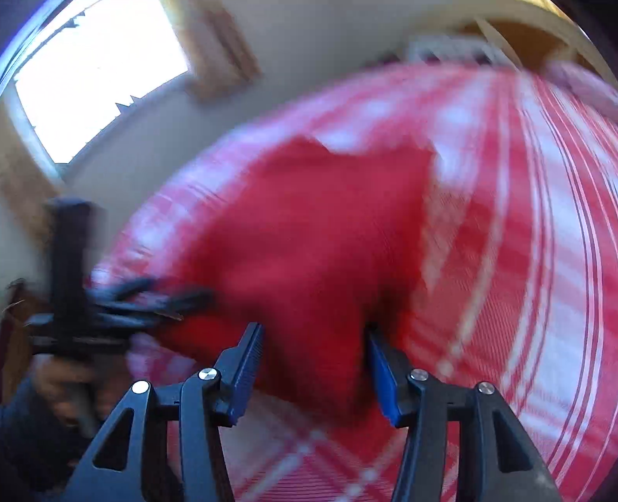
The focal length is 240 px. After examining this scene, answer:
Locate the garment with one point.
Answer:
(309,239)

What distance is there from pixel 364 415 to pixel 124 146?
157.3 cm

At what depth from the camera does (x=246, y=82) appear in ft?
3.64

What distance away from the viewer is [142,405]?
0.05 m

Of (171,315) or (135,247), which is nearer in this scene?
(171,315)

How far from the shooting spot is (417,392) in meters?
0.07

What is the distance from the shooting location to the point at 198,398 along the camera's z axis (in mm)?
59

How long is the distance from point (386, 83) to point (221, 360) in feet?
2.44

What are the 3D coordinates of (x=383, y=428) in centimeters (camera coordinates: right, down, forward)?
(4.0, 9.5, 9.8)

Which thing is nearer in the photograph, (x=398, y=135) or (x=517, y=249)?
(x=517, y=249)

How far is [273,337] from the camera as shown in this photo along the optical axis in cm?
11.7

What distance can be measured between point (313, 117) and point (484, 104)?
1.202 ft

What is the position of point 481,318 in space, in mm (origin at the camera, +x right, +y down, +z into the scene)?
(107, 40, 116)

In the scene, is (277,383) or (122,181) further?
(122,181)

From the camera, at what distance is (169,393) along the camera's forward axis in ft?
0.21

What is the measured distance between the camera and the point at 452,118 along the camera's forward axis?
0.30 meters

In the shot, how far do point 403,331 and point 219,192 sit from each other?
317mm

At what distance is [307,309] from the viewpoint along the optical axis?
11.5 centimetres
